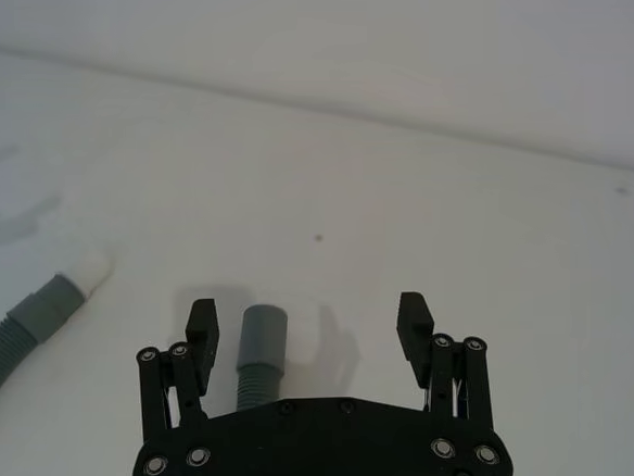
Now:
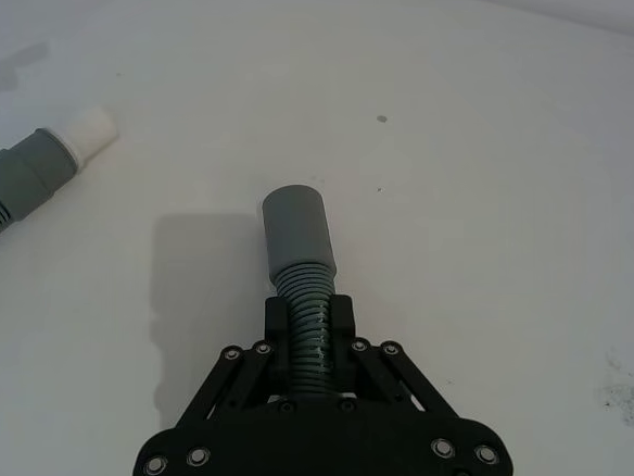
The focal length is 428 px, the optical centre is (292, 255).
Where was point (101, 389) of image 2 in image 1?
[104, 472]
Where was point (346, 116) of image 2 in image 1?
[290, 238]
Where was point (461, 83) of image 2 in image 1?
[381, 202]
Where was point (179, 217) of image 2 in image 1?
[161, 331]
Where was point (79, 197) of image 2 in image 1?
[86, 320]
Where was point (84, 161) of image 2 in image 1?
[89, 293]
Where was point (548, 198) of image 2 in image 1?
[446, 294]
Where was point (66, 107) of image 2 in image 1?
[75, 246]
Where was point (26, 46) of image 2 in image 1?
[44, 197]
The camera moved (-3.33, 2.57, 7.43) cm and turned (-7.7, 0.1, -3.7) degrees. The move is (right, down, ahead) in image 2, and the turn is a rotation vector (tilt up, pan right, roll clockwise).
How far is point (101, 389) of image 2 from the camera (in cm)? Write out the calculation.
Match in image 1: (104, 472)
Lens distortion: small
Without the rotation = (104, 472) rotated by (7.7, -0.1, 3.7) degrees = (102, 392)
Disparity in y = 392 - 389 = 3 px, too small to triangulate
Depth ~ 17.2 cm
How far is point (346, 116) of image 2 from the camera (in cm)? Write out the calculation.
Match in image 1: (290, 238)
Lens distortion: small
Without the rotation = (290, 238) rotated by (7.7, -0.1, 3.7) degrees = (292, 180)
Disparity in y = 180 - 116 = 64 px
Pixels from centre = 180 - 255 = -75 px
Depth = (focal length * move down - pixels from centre * move ahead) / disparity = (428 * 2.57 - (-75) * 7.43) / 64 = (1099.96 - (-557.25)) / 64 = 1657.21 / 64 = 25.9 cm
